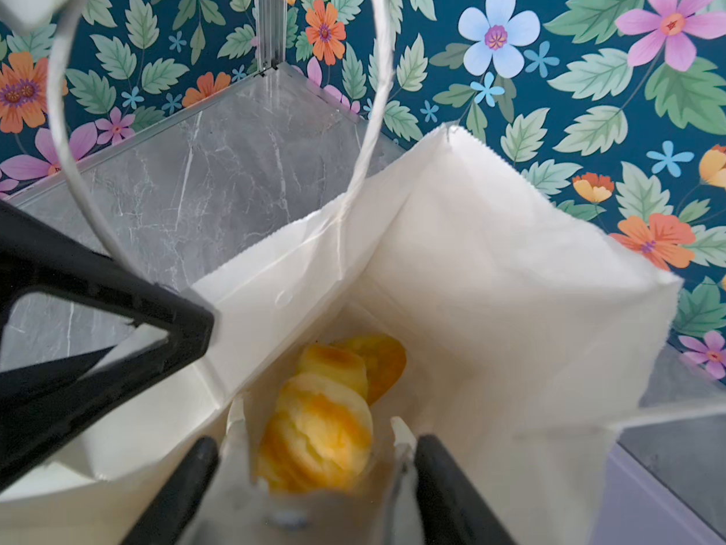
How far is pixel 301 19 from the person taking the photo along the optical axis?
576 mm

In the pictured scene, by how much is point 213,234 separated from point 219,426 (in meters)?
0.354

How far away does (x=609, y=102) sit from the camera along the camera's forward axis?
1.361 feet

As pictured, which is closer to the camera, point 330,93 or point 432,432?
point 432,432

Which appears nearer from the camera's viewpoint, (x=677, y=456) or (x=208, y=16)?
(x=677, y=456)

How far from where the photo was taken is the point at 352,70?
1.885 ft

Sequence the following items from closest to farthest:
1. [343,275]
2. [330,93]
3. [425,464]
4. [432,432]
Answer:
[425,464], [343,275], [432,432], [330,93]

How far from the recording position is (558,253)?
0.635 ft

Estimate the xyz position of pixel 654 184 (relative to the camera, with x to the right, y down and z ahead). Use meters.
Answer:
(0.290, -0.086, 0.437)

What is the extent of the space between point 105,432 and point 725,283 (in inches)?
21.89

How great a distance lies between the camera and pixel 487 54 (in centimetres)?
45.2

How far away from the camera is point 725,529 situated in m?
0.417

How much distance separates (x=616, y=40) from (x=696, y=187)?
153 mm

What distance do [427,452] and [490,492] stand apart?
11.1cm

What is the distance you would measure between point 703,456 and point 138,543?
1.780 ft

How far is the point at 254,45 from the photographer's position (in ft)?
2.023

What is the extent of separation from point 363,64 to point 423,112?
114 millimetres

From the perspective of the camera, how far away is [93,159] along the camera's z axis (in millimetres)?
462

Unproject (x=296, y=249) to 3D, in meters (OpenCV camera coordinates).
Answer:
(-0.026, -0.008, 0.144)

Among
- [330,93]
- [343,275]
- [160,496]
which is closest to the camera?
[160,496]

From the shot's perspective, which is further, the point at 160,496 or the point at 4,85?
the point at 4,85

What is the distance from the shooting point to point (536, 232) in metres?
0.193

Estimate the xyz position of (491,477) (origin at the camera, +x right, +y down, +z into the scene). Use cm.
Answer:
(5.5, 8.4, 19.3)
